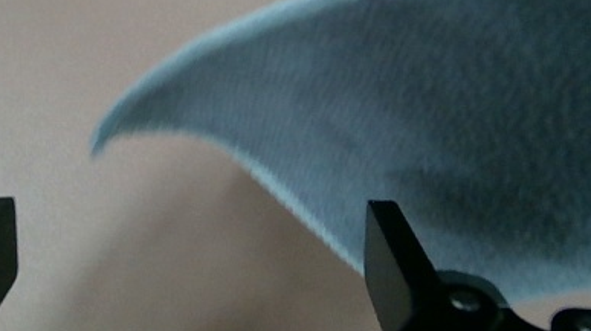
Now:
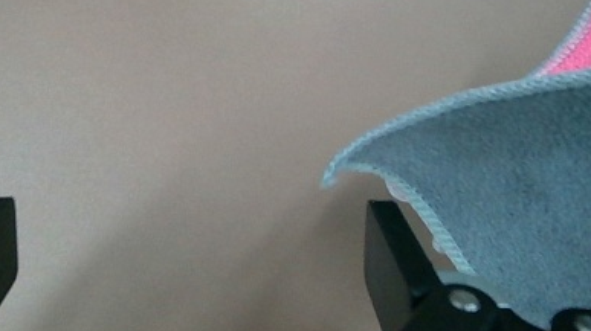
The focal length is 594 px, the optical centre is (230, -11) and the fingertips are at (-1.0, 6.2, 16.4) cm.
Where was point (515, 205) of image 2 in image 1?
[334, 154]
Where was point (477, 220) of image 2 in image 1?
[308, 174]
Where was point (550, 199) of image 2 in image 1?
[358, 143]
